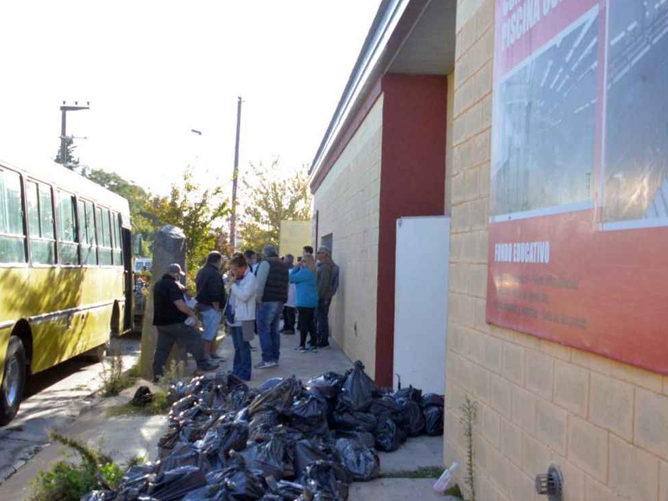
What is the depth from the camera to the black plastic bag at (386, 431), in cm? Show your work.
Opposite edges: (387, 415), (387, 452)
True span across the line of sight ≈ 33.0 cm
Span in pixels = 452 − 415 = 37 px
Focal length ≈ 800 px
Distance from the camera = focal length × true span ÷ span in pixels = 800 × 33.0 ÷ 37 = 713.5 cm
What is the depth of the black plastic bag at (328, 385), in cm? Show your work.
Opposite edges: (307, 381), (337, 397)
True span across the line of sight ≈ 31.9 cm
Span in pixels = √((337 − 307)² + (397 − 381)²) = 34 px
Distance from the camera = focal length × true span ÷ span in pixels = 800 × 31.9 ÷ 34 = 750.6 cm
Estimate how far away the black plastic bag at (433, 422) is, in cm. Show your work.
Opposite edges: (433, 405), (433, 436)
True span across the line of sight ≈ 29.0 cm
Span in pixels = 436 − 405 = 31 px
Distance from the camera = focal length × true span ÷ span in pixels = 800 × 29.0 ÷ 31 = 748.4 cm
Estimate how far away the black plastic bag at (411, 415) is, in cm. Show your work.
Opposite edges: (407, 398), (418, 436)
True span across the line of sight ≈ 37.3 cm
Span in pixels = √((418 − 407)² + (436 − 398)²) = 40 px
Distance from the camera = focal length × true span ÷ span in pixels = 800 × 37.3 ÷ 40 = 746.0 cm
